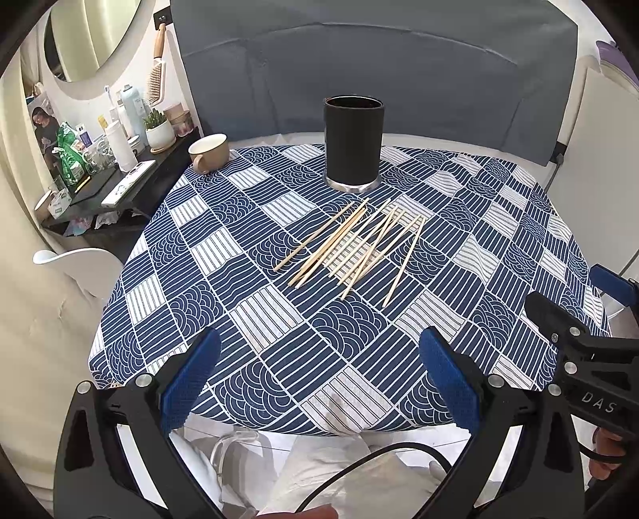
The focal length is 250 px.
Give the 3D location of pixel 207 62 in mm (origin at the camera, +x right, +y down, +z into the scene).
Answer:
(-291, -521, 437)

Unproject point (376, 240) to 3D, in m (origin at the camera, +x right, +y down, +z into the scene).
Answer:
(0.087, -0.029, 0.360)

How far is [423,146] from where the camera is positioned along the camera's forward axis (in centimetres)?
58.0

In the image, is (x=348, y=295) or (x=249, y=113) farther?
(x=249, y=113)

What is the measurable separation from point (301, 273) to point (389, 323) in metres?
0.135

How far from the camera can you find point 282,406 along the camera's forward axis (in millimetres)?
233

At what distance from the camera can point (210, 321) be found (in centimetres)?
30.0

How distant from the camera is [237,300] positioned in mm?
315

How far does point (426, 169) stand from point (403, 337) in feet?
1.325

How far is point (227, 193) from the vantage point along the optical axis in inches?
18.53

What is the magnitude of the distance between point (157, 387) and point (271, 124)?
687 millimetres

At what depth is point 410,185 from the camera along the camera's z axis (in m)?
0.460

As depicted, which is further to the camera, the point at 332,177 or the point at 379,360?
the point at 332,177

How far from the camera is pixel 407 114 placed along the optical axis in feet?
1.788

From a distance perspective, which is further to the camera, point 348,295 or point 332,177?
point 332,177

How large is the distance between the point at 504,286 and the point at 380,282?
0.211 meters

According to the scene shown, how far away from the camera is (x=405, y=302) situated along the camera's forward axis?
30.3 centimetres

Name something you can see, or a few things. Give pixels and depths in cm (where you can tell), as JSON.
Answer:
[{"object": "white chair", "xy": [80, 260]}, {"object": "grey backrest", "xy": [380, 67], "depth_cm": 44.8}, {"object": "dark side shelf", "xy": [141, 189], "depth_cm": 42.0}, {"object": "beige mug", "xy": [210, 152], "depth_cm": 47.9}, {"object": "black cylindrical holder", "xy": [353, 141], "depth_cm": 37.2}, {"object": "blue-and-white patterned tablecloth", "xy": [279, 319], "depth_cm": 29.9}]
